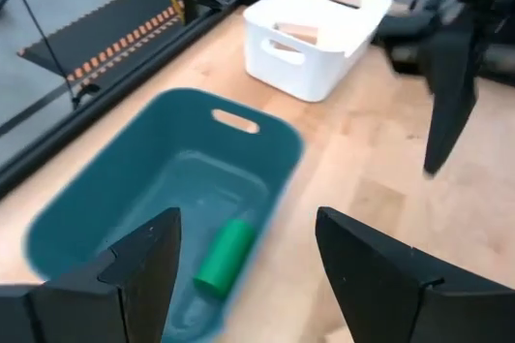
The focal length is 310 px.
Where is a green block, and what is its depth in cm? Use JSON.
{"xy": [226, 255], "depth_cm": 24.9}
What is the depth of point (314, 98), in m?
0.400
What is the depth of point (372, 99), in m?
0.419
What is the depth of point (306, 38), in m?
0.454
